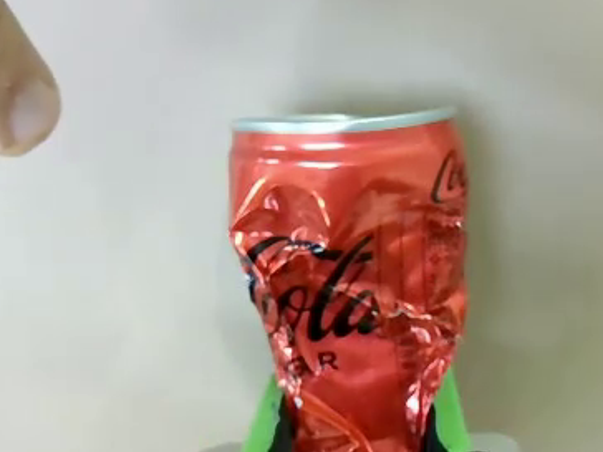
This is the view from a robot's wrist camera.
depth of point <173, 235> relative to the crushed red can at <353, 288>, how much more
Approx. 6.0 centimeters.

depth of point <509, 283> relative to point <252, 254>, how much more
Approx. 3.2 centimeters.

depth of point <370, 88> relative to point <405, 232>, how much more
Approx. 3.6 centimeters.

What is the distance between the camera and point <126, 326>?
Approx. 18.9 centimeters.

Would you say point <429, 42> sits under 34 centimeters away from the camera?
Yes.

How much is the distance from point <509, 283> to the crushed red can at <353, 288>?
Approx. 5.8 centimeters.

Please determine how far apart point <405, 232> and point <173, 235> are.
Approx. 8.4 centimeters.

